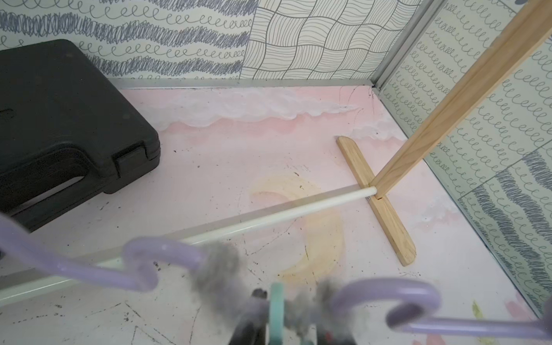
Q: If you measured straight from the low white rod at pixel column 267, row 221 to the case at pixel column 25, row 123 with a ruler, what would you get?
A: About 26cm.
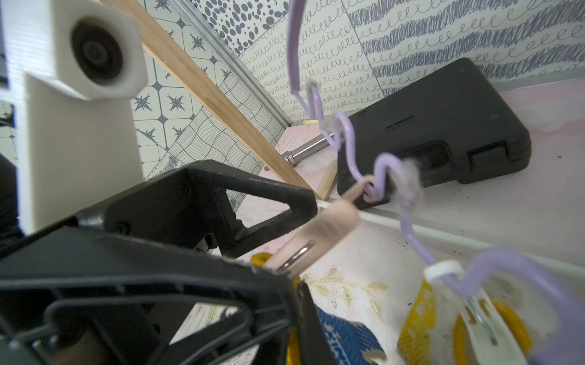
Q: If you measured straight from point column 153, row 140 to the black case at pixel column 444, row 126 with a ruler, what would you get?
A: About 64cm.
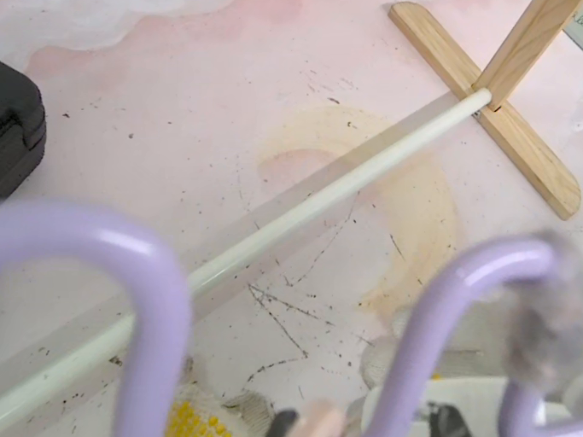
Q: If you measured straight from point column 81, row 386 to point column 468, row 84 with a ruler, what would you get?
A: About 34cm.
